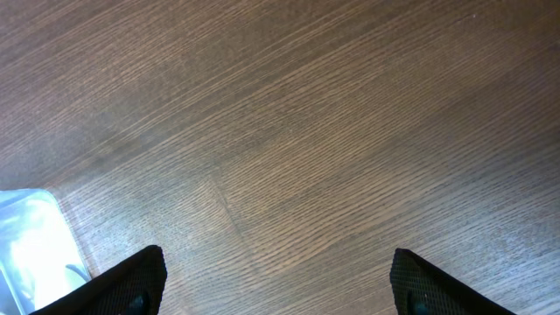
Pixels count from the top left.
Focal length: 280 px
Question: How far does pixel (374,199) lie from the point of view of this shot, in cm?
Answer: 22.9 centimetres

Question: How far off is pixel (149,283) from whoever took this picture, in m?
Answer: 0.083 metres

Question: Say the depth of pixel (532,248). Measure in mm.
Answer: 219 millimetres

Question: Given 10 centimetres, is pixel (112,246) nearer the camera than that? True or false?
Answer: false

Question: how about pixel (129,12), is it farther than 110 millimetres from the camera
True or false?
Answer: true

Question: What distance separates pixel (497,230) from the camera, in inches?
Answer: 8.7 inches

